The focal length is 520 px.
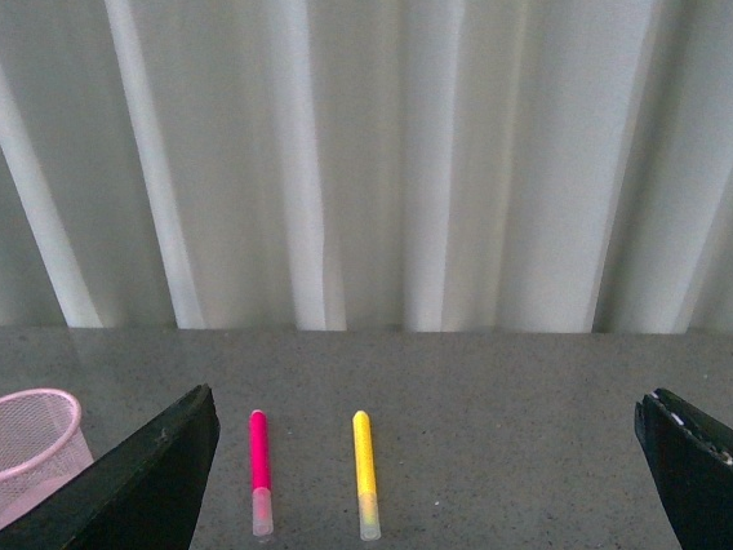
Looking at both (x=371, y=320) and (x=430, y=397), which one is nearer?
(x=430, y=397)

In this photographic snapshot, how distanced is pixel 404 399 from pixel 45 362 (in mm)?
428

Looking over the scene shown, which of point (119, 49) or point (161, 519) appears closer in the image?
point (161, 519)

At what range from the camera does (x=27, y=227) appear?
25.38 inches

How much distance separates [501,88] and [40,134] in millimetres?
486

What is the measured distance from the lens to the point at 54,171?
56.9 centimetres

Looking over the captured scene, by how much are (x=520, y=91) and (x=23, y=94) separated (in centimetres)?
50.8

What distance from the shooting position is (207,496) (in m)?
0.432

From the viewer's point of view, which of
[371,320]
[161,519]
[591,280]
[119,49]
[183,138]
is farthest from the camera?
[371,320]

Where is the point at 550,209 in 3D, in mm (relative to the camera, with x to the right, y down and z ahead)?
(211, -75, 587)

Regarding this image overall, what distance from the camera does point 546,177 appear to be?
0.572 metres

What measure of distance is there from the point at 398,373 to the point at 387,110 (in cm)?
28.9

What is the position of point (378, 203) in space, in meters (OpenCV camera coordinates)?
(0.015, -0.084, 0.607)

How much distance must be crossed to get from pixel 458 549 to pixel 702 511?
1.139 ft

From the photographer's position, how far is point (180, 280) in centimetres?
63.2

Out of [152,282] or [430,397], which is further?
[152,282]

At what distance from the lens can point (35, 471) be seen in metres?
0.341

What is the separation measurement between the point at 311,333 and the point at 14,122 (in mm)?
390

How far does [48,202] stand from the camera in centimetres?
57.6

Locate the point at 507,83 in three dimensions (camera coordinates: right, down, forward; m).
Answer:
(0.147, -0.199, 0.534)

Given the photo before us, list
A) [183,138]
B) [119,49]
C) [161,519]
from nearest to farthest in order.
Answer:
[161,519], [119,49], [183,138]

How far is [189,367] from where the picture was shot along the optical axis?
23.41 inches

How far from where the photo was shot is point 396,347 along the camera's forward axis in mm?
623
